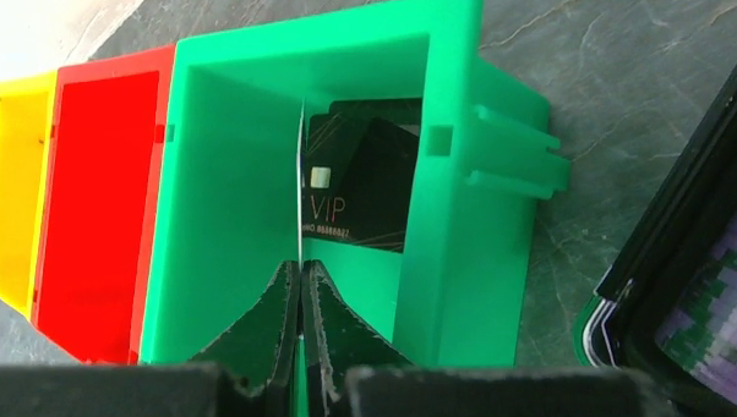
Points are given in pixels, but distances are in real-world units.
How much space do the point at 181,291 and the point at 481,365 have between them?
0.359 ft

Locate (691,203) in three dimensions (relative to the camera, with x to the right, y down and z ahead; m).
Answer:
(0.074, -0.001, 0.130)

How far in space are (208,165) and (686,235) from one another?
0.494 feet

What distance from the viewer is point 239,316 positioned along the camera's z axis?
215 millimetres

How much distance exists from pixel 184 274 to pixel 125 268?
0.127 metres

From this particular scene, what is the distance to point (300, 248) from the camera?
215 millimetres

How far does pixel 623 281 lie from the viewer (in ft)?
0.447

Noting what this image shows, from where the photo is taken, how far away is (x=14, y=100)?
0.320 m

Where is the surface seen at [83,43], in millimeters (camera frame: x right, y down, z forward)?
(-232, -135, 406)

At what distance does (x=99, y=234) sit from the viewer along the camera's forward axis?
0.928 ft

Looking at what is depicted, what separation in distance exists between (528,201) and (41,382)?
0.162 m

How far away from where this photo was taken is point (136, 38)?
0.373m

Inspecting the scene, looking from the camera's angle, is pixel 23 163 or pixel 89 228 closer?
pixel 89 228

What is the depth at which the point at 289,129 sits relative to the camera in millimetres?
225

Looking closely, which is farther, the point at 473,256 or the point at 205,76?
the point at 205,76

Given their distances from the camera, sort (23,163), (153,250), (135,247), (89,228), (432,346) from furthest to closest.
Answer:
(23,163) → (135,247) → (89,228) → (153,250) → (432,346)

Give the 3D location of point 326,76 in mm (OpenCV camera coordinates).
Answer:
(-15, -45, 179)

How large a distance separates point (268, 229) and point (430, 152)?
118 mm

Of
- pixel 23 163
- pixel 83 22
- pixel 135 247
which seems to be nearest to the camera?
pixel 135 247

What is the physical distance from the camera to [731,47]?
0.158 metres

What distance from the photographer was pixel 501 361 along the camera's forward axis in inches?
6.75

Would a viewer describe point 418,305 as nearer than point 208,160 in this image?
Yes

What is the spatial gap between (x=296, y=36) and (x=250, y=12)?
0.159 metres
